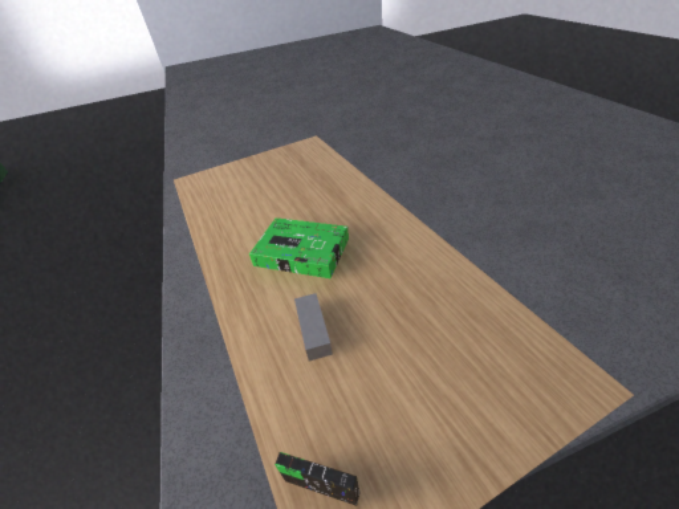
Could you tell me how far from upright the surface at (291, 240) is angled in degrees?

90 deg.

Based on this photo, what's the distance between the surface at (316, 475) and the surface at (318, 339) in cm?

12.7 cm.

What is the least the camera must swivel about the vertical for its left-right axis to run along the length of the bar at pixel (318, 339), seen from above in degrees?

75 deg.

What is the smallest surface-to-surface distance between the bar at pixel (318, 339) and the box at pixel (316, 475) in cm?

9.8 cm.

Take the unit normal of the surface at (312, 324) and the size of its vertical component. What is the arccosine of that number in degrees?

0 deg.

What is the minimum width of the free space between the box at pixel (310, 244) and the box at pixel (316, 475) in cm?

21.3 cm.

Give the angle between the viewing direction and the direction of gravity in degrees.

48 deg.

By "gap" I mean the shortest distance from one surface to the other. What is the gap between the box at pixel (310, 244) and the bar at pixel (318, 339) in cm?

4.2 cm.

